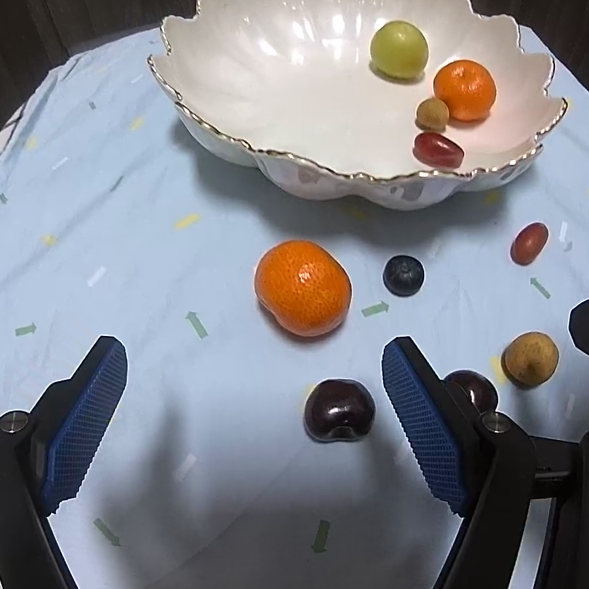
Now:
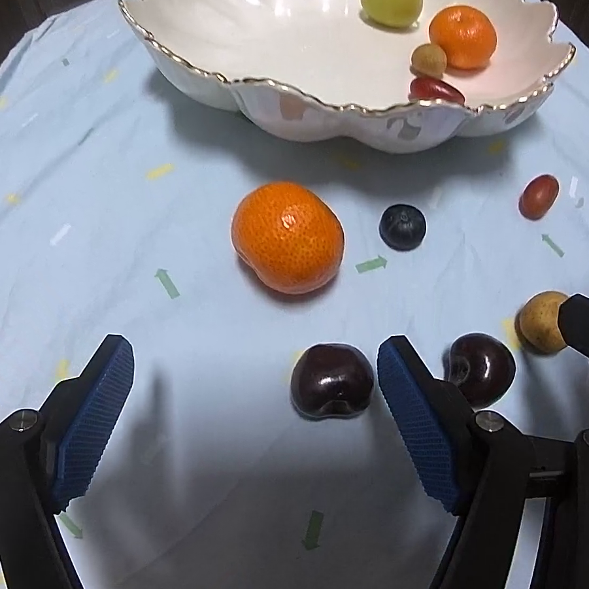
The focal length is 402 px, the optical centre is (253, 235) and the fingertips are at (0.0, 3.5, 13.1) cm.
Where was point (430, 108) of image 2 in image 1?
[428, 179]
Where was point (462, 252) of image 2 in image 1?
[457, 297]
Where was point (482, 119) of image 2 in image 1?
[477, 180]
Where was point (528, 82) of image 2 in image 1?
[522, 138]
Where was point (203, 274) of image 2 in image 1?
[228, 316]
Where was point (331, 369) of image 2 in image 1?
[339, 400]
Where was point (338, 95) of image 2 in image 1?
[348, 157]
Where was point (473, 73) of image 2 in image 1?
[473, 124]
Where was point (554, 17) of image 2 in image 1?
[550, 67]
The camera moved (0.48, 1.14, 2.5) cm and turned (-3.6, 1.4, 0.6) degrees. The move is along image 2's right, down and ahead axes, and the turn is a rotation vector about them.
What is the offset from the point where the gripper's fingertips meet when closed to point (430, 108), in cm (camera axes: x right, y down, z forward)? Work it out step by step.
Match in image 1: (428, 179)
Lens distortion: too large to triangulate
Depth by eye ≈ 12.9 cm
Right of the camera ≈ 6.3 cm
Down from the camera ≈ -4.6 cm
Offset = (right, down, depth) - fingertips = (6.3, -4.6, 12.9) - (0.0, 3.5, 13.1) = (6.3, -8.1, -0.2) cm
Between the fingers? no
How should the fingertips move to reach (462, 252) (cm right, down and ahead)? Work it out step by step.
Match in image 1: (457, 297)
Lens distortion: too large to triangulate
Depth by eye ≈ 17.0 cm
Right of the camera ≈ 9.8 cm
Down from the camera ≈ 0.8 cm
Offset = (right, down, depth) - fingertips = (9.8, 0.8, 17.0) - (0.0, 3.5, 13.1) = (9.8, -2.7, 3.9) cm
Between the fingers? no
